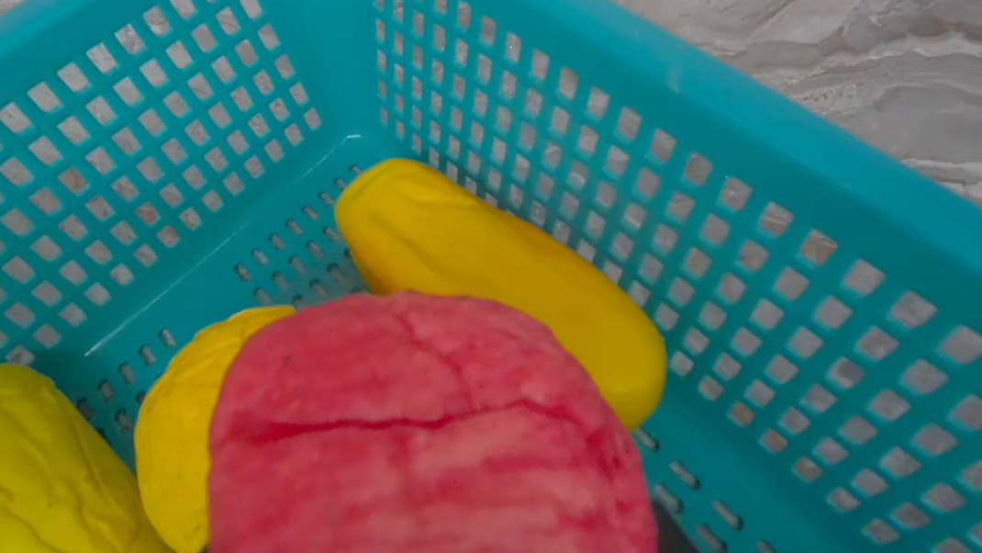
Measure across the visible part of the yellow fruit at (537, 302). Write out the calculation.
Physical span ≈ 12.3 cm
Opposite edges: (340, 196), (666, 371)
Span in the image = √((666 − 340)² + (371 − 196)²) = 370 px
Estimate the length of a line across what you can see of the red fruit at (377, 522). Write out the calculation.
Physical span ≈ 5.4 cm
Opposite edges: (210, 522), (653, 522)
Span in the image = 653 − 210 = 443 px
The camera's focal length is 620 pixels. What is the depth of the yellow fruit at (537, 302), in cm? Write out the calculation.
Distance = focal length × physical span ÷ span in the image = 620 × 12.3 ÷ 370 = 20.6 cm
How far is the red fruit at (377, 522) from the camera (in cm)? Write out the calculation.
Distance = focal length × physical span ÷ span in the image = 620 × 5.4 ÷ 443 = 7.6 cm
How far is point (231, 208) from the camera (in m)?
0.275
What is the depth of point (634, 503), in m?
0.077
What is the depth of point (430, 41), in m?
0.227
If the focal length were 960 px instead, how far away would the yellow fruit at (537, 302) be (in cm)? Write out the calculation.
Distance = focal length × physical span ÷ span in the image = 960 × 12.3 ÷ 370 = 31.9 cm
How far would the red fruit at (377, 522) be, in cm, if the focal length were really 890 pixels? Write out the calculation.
Distance = focal length × physical span ÷ span in the image = 890 × 5.4 ÷ 443 = 10.8 cm
